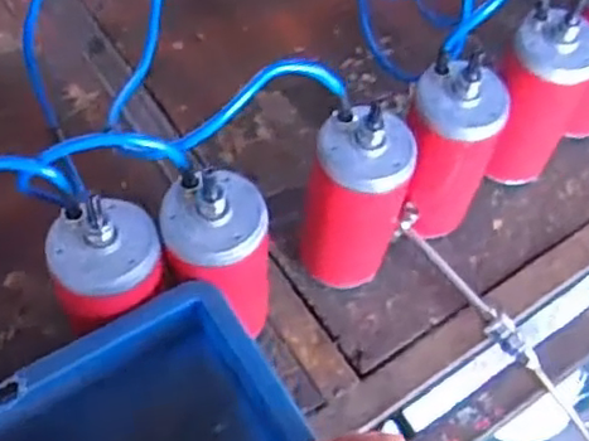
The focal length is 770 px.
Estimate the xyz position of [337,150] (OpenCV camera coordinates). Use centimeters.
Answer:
(3.1, -5.1, 55.7)

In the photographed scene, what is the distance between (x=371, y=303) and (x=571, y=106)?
0.261 meters

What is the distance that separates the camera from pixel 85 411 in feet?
1.843

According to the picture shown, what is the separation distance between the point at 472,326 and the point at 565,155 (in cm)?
22.3

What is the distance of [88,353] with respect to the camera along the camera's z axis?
52.3cm

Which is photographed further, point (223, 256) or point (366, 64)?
point (366, 64)

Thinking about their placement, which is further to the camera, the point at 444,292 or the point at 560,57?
the point at 444,292

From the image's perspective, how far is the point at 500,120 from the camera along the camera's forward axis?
58.8 centimetres

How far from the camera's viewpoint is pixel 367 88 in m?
0.816

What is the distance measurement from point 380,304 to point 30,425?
1.021ft

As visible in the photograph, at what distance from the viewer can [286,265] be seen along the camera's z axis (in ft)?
2.314

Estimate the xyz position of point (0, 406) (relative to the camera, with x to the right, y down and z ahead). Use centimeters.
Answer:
(-18.8, 11.9, 49.6)

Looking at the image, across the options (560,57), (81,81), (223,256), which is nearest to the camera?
(223,256)

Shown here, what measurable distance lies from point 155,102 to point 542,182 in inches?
15.66

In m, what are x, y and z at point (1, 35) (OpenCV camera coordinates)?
(-0.307, -0.194, 0.812)

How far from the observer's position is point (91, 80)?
789 mm

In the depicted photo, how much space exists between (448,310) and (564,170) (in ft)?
0.680

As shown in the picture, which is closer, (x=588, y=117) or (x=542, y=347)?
(x=542, y=347)

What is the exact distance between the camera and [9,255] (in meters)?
0.690

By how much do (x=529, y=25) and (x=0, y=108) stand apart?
513 millimetres

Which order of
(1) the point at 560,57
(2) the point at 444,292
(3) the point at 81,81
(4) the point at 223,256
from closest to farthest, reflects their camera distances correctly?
(4) the point at 223,256, (1) the point at 560,57, (2) the point at 444,292, (3) the point at 81,81

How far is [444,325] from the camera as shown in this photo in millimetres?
683

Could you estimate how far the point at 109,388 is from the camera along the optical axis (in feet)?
1.878
